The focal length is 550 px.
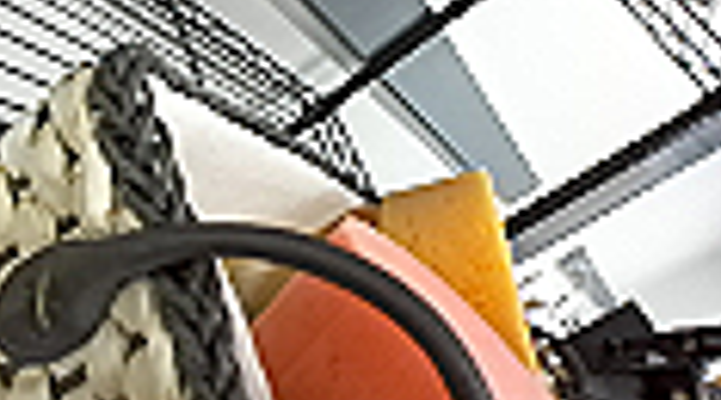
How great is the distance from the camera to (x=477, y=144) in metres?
1.185

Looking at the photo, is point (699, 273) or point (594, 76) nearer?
point (594, 76)

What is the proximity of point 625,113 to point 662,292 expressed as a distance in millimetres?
3034

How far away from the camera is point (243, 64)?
78.8 centimetres

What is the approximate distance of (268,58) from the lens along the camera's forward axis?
30.75 inches

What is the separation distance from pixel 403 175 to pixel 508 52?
37.7 cm

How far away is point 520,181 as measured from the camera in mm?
1437

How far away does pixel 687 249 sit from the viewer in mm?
3488

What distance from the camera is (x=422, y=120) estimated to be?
3.530 feet

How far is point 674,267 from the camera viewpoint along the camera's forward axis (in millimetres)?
3917

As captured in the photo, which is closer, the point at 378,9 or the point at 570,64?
the point at 378,9

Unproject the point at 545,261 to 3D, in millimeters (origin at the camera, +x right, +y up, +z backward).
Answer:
(772, -257, -2302)

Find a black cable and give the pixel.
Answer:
[606,366]

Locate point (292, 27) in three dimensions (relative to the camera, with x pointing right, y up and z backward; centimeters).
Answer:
(-9.6, 24.5, -78.5)

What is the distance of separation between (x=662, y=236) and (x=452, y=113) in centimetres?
237.4

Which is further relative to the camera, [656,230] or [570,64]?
[656,230]

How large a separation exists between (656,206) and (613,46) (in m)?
1.492

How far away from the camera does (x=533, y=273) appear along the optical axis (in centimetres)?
235.5
